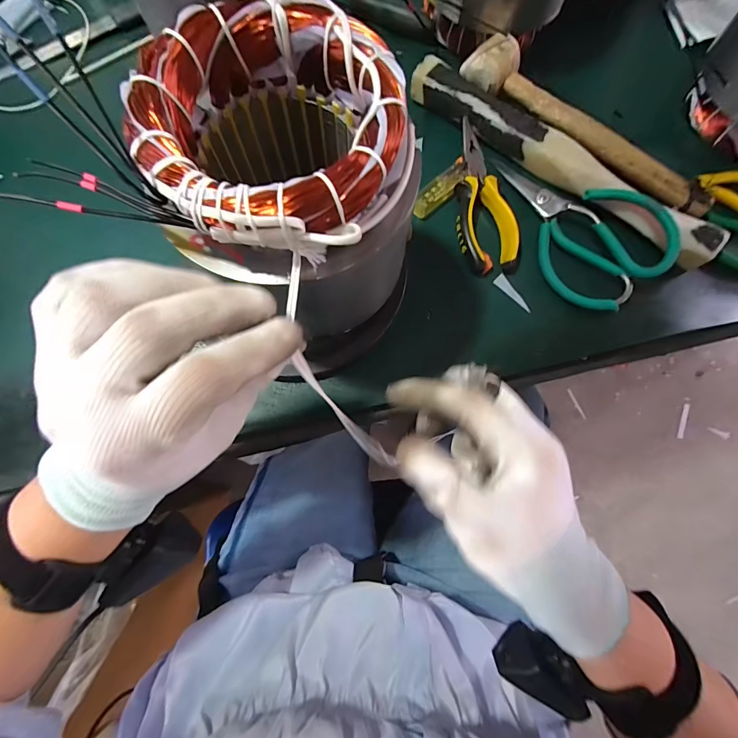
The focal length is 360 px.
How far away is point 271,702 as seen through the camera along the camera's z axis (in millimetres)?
251

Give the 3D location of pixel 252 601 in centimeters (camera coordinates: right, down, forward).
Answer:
(-11.1, 22.3, 34.9)

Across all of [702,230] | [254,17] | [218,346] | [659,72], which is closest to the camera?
[218,346]

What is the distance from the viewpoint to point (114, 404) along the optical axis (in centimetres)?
13.1

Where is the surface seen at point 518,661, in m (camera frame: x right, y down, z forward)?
(0.099, 0.193, 0.241)

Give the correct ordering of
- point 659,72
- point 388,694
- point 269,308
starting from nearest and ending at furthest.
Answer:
point 269,308, point 388,694, point 659,72

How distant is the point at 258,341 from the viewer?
148 mm

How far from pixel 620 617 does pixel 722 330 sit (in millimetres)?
296

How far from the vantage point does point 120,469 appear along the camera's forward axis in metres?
0.14

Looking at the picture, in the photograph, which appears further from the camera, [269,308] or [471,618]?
[471,618]

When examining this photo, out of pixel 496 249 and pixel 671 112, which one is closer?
pixel 496 249

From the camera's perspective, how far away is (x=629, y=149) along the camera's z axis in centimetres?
33.8

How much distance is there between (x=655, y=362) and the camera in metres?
1.17

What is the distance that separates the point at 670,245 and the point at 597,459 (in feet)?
3.30

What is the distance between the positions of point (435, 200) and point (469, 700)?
41.6cm

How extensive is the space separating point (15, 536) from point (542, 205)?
1.495 feet

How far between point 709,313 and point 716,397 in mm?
1204

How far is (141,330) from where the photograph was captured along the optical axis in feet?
0.41

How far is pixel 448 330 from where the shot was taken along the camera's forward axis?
0.32 metres

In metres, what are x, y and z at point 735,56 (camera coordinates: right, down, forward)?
(0.341, -0.290, 0.339)

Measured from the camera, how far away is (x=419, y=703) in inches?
10.10

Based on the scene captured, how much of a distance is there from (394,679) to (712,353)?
4.956 feet
